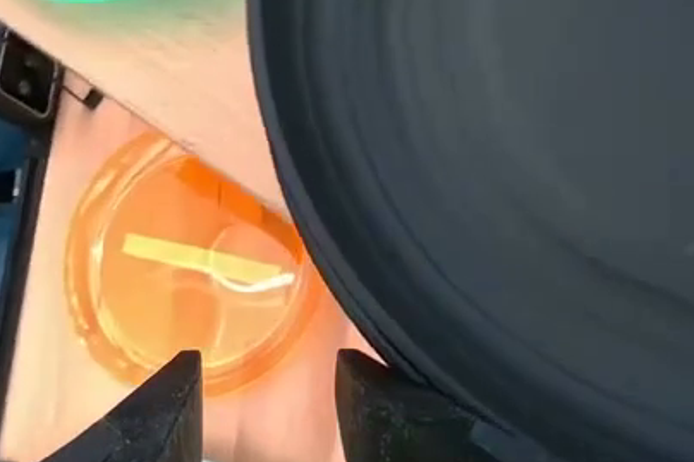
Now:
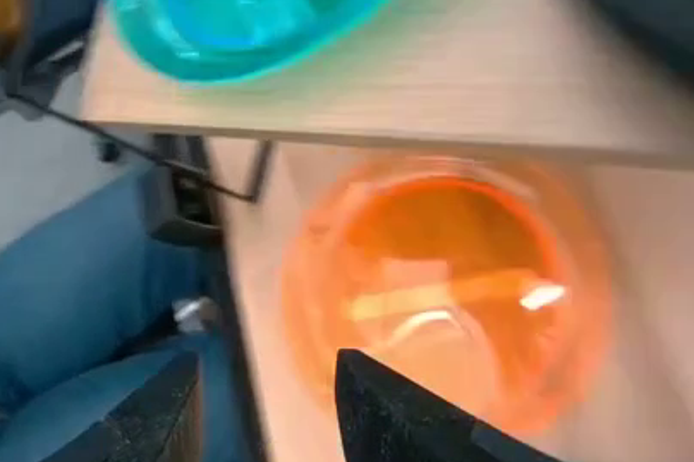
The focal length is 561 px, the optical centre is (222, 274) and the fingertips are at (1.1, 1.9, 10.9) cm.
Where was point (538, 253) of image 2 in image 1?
[294, 244]
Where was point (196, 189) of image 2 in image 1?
[40, 70]
